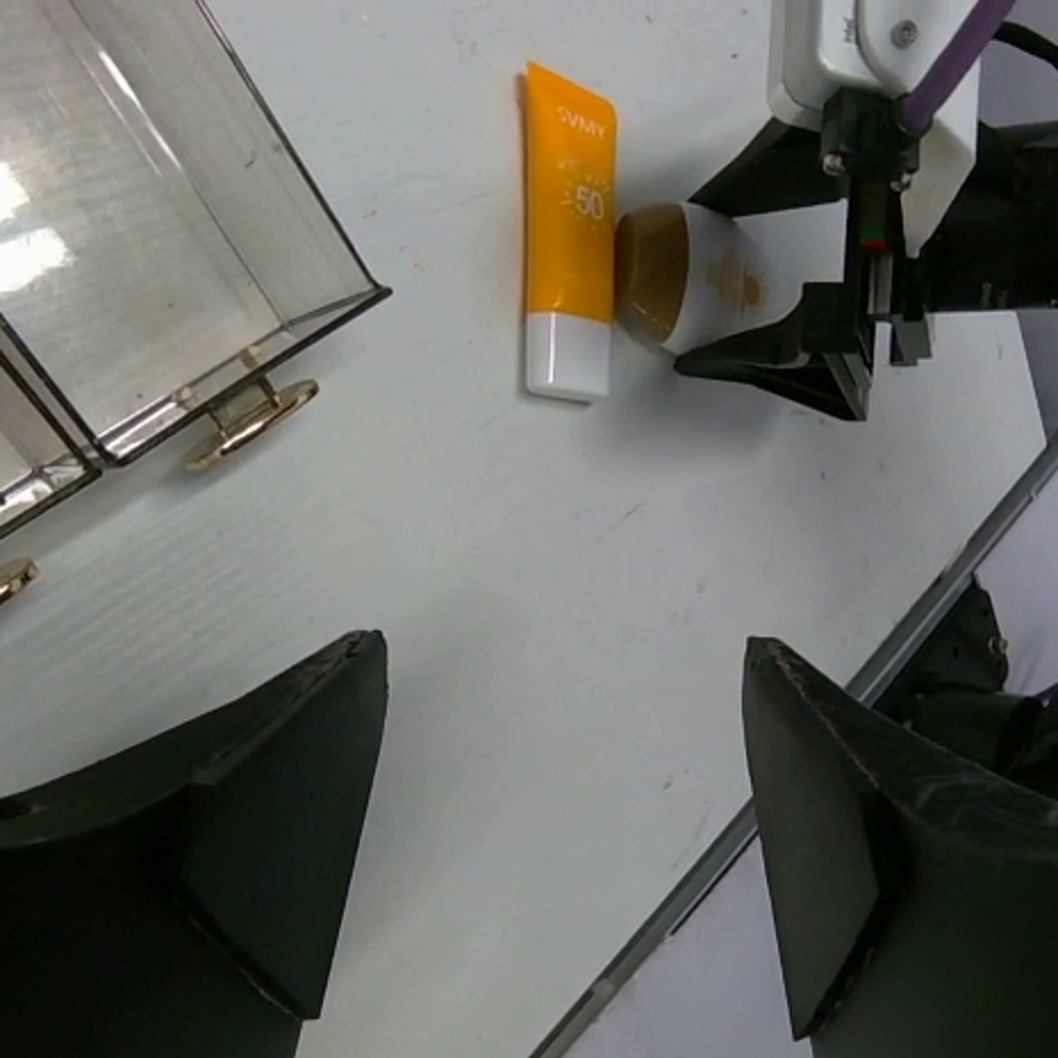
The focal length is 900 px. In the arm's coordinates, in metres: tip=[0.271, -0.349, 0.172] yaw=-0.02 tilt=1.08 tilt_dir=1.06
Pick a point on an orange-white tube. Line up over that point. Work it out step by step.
Orange-white tube: at (567, 119)
Where the gripper would land: (235, 612)
Error right in the image ≈ 0.108 m
Error up in the image ≈ 0.175 m
Image right, in the arm's axes = (cos(yaw), sin(yaw)) = (cos(-0.02), sin(-0.02)) = (1.000, -0.020)
Image up, in the arm's axes = (-sin(yaw), cos(yaw)) = (0.020, 1.000)
Move = error right * image right + error up * image up = 0.108 * (1.000, -0.020) + 0.175 * (0.020, 1.000) = (0.112, 0.173) m
Target = tip + move = (0.271, -0.349) + (0.112, 0.173) = (0.383, -0.176) m
Distance to move = sqrt(0.112^2 + 0.173^2) = 0.206 m
Already lined up (within 0.02 m)? 0.206 >= 0.02, so no
